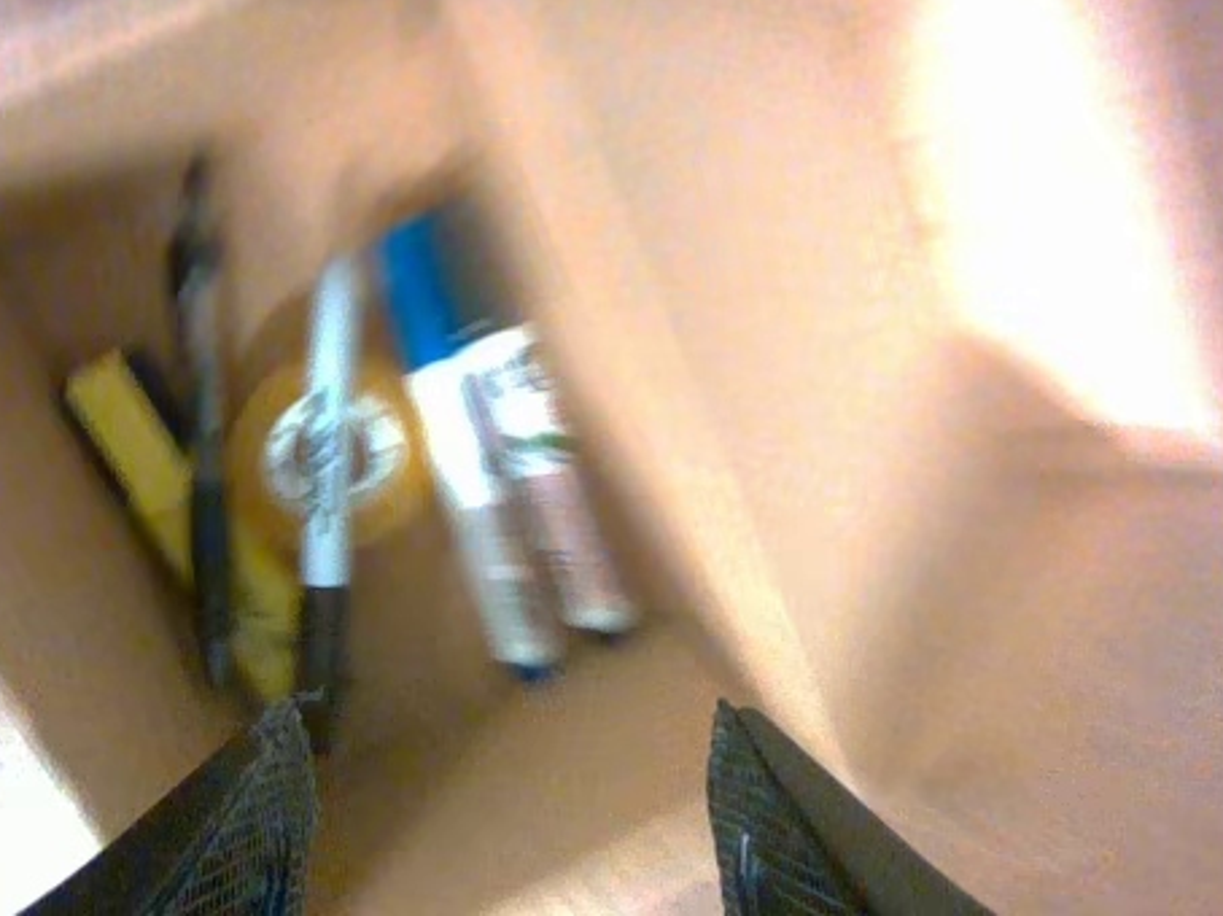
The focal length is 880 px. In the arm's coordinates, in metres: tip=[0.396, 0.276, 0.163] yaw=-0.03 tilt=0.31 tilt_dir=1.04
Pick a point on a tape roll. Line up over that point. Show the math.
Tape roll: at (378, 448)
Going straight down, the gripper lands at: (433, 465)
Offset right in the picture ≈ -0.015 m
Offset up in the picture ≈ 0.006 m
Picture right, in the arm's axes = (cos(yaw), sin(yaw)) = (cos(-0.03), sin(-0.03)) = (1.000, -0.030)
Picture up, in the arm's axes = (-sin(yaw), cos(yaw)) = (0.030, 1.000)
Move = offset right × picture right + offset up × picture up = -0.015 × (1.000, -0.030) + 0.006 × (0.030, 1.000) = (-0.015, 0.006) m
Goal = tip + move = (0.396, 0.276) + (-0.015, 0.006) = (0.381, 0.282) m
Distance to move = √((-0.015)² + 0.006²) = 0.016 m
Lined up to begin with (within 0.02 m)? 0.016 < 0.02, so yes
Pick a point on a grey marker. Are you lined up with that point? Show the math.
Grey marker: at (564, 529)
Going straight down, the gripper lands at: (433, 465)
Offset right in the picture ≈ 0.041 m
Offset up in the picture ≈ -0.023 m
Picture right, in the arm's axes = (cos(yaw), sin(yaw)) = (cos(-0.03), sin(-0.03)) = (1.000, -0.030)
Picture up, in the arm's axes = (-sin(yaw), cos(yaw)) = (0.030, 1.000)
Move = offset right × picture right + offset up × picture up = 0.041 × (1.000, -0.030) + (-0.023) × (0.030, 1.000) = (0.040, -0.024) m
Goal = tip + move = (0.396, 0.276) + (0.040, -0.024) = (0.436, 0.252) m
Distance to move = √(0.040² + (-0.024)²) = 0.047 m
Lined up (within 0.02 m)? 0.047 ≥ 0.02, so no
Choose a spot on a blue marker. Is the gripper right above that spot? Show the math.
Blue marker: at (453, 410)
Going straight down, the gripper lands at: (433, 465)
Offset right in the picture ≈ 0.007 m
Offset up in the picture ≈ 0.016 m
Picture right, in the arm's axes = (cos(yaw), sin(yaw)) = (cos(-0.03), sin(-0.03)) = (1.000, -0.030)
Picture up, in the arm's axes = (-sin(yaw), cos(yaw)) = (0.030, 1.000)
Move = offset right × picture right + offset up × picture up = 0.007 × (1.000, -0.030) + 0.016 × (0.030, 1.000) = (0.007, 0.016) m
Goal = tip + move = (0.396, 0.276) + (0.007, 0.016) = (0.403, 0.292) m
Distance to move = √(0.007² + 0.016²) = 0.017 m
Lined up (within 0.02 m)? 0.017 < 0.02, so yes
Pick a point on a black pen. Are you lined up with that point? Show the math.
Black pen: at (200, 408)
Going straight down, the gripper lands at: (433, 465)
Offset right in the picture ≈ -0.064 m
Offset up in the picture ≈ 0.017 m
Picture right, in the arm's axes = (cos(yaw), sin(yaw)) = (cos(-0.03), sin(-0.03)) = (1.000, -0.030)
Picture up, in the arm's axes = (-sin(yaw), cos(yaw)) = (0.030, 1.000)
Move = offset right × picture right + offset up × picture up = -0.064 × (1.000, -0.030) + 0.017 × (0.030, 1.000) = (-0.063, 0.019) m
Goal = tip + move = (0.396, 0.276) + (-0.063, 0.019) = (0.333, 0.295) m
Distance to move = √((-0.063)² + 0.019²) = 0.066 m
Lined up (within 0.02 m)? 0.066 ≥ 0.02, so no
